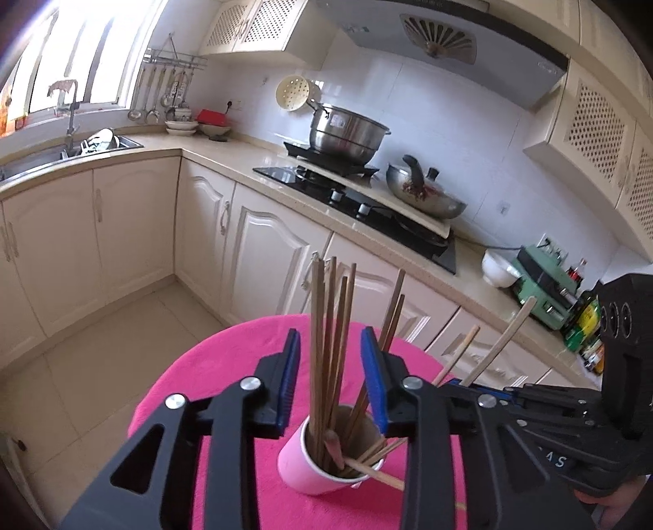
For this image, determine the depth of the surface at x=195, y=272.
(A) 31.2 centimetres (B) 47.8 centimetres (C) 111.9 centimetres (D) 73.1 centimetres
C
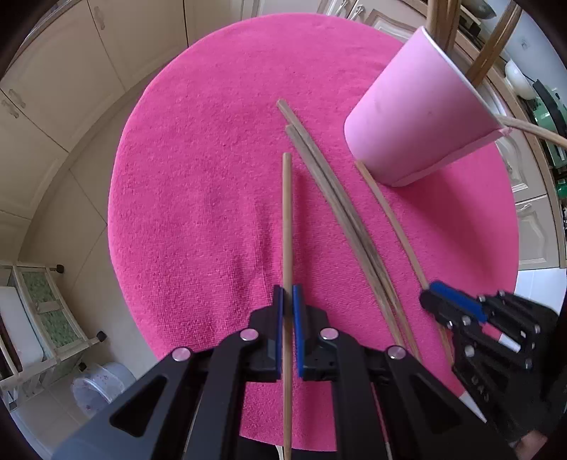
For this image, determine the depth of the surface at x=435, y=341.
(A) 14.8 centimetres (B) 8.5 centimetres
A
